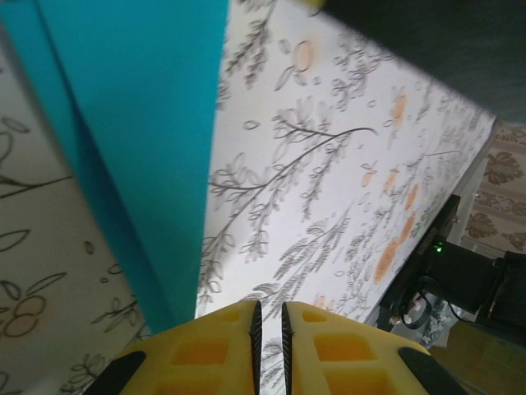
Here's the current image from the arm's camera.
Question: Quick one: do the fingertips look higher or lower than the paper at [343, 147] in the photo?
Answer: lower

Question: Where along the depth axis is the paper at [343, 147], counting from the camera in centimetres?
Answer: 13.8 centimeters

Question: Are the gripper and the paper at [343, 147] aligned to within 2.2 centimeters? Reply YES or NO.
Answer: NO

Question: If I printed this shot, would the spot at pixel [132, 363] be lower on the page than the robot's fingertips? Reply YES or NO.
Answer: YES

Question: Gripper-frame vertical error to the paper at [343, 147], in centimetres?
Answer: up by 3.1 centimeters

